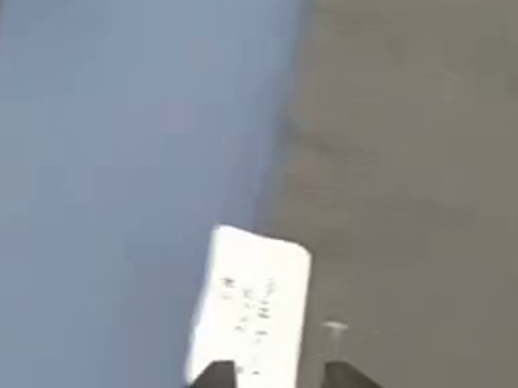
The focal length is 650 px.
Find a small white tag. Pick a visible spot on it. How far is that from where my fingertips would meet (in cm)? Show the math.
Where the fingertips would meet: at (285, 384), depth ≈ 10.9 cm
Small white tag: at (249, 327), depth ≈ 20.6 cm
Ahead = object depth - fingertip depth = 20.6 - 10.9 = 9.7 cm
Right of the fingertips ≈ -0.2 cm
Down from the fingertips ≈ -0.2 cm
Straight-line distance = √(ahead² + right² + down²) = √(9.7² + (-0.2)² + (-0.2)²) = 9.7 cm
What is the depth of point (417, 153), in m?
0.209
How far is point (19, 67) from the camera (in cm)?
24.1
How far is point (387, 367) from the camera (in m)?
0.201
